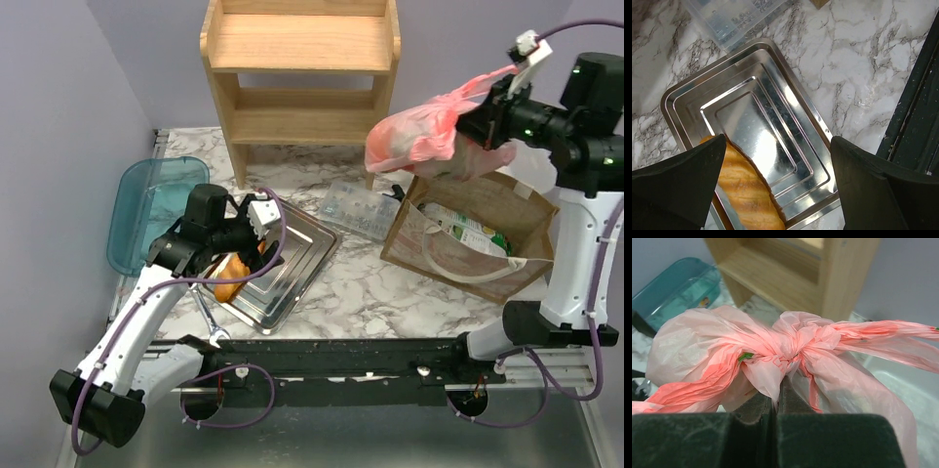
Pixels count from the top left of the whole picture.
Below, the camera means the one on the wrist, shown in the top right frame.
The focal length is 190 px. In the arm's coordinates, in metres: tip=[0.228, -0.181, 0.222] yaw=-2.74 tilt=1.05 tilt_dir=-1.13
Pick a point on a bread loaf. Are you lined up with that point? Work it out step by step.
Bread loaf: at (745, 187)
Spot straight below the gripper: (791, 146)
Offset right in the picture ≈ -0.074 m
Offset up in the picture ≈ -0.067 m
Picture right, in the arm's axes = (cos(yaw), sin(yaw)) = (cos(-2.74), sin(-2.74)) = (-0.920, -0.391)
Picture up, in the arm's axes = (-sin(yaw), cos(yaw)) = (0.391, -0.920)
Move = offset right × picture right + offset up × picture up = -0.074 × (-0.920, -0.391) + (-0.067) × (0.391, -0.920) = (0.042, 0.091) m
Target = tip + move = (0.228, -0.181) + (0.042, 0.091) = (0.270, -0.090) m
Length of the move = √(0.042² + 0.091²) = 0.100 m
Lined up (within 0.02 m)? 0.100 ≥ 0.02, so no
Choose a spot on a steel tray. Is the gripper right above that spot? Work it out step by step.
Steel tray: at (775, 86)
Spot straight below the gripper: (791, 146)
Offset right in the picture ≈ -0.028 m
Offset up in the picture ≈ 0.115 m
Picture right, in the arm's axes = (cos(yaw), sin(yaw)) = (cos(-2.74), sin(-2.74)) = (-0.920, -0.391)
Picture up, in the arm's axes = (-sin(yaw), cos(yaw)) = (0.391, -0.920)
Move = offset right × picture right + offset up × picture up = -0.028 × (-0.920, -0.391) + 0.115 × (0.391, -0.920) = (0.071, -0.095) m
Target = tip + move = (0.228, -0.181) + (0.071, -0.095) = (0.299, -0.276) m
Length of the move = √(0.071² + (-0.095)²) = 0.119 m
Lined up (within 0.02 m)? 0.119 ≥ 0.02, so no
